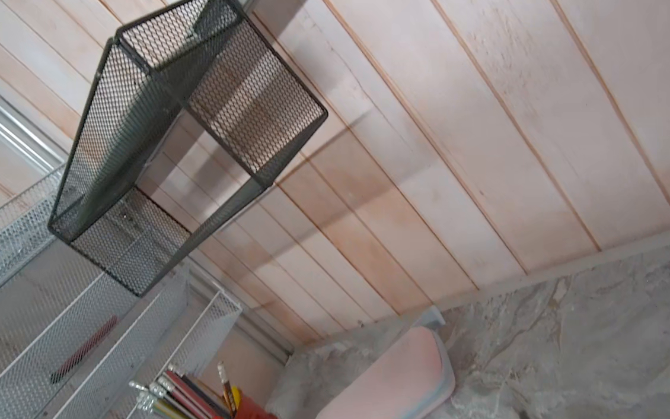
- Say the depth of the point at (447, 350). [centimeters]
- Roughly 41.8 cm.
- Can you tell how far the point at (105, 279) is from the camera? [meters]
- The depth is 0.612 m.
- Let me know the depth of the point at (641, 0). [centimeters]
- About 25.8 cm.
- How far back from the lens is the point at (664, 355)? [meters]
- 0.251 m, roughly.
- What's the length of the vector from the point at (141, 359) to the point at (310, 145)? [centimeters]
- That's roughly 37.5 cm.
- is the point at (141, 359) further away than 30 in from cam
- nope
